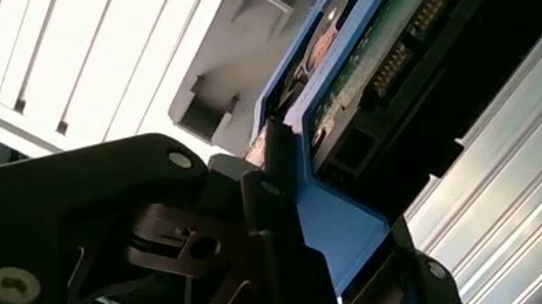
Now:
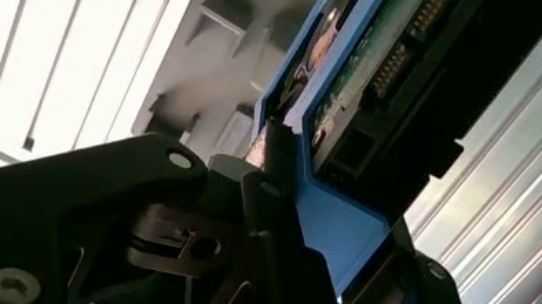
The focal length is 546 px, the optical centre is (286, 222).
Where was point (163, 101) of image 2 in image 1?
[202, 82]
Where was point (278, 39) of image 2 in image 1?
hidden
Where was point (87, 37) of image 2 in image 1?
[125, 17]
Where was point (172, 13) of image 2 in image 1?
out of view
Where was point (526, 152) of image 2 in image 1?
out of view
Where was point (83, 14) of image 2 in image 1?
out of view
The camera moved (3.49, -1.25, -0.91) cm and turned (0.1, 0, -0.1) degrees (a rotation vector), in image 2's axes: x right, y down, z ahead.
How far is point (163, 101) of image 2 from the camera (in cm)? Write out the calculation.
Same point in image 1: (202, 82)
Lens distortion: small
Without the rotation = (202, 82) rotated by (-0.1, 0, 0.1) degrees = (202, 83)
Parallax in x = 202 − 163 = 39 px
Pixels from centre = 202 − 286 = -84 px
Depth = (focal length × move right − pixels from centre × move ahead) ÷ parallax = (546 × 3.49 − (-84) × (-0.91)) ÷ 39 = (1905.54 − 76.44) ÷ 39 = 1829.1 ÷ 39 = 46.9 cm
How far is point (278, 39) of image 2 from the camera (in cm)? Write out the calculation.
Same point in image 1: hidden, so can't triangulate
Depth ≈ 42.1 cm
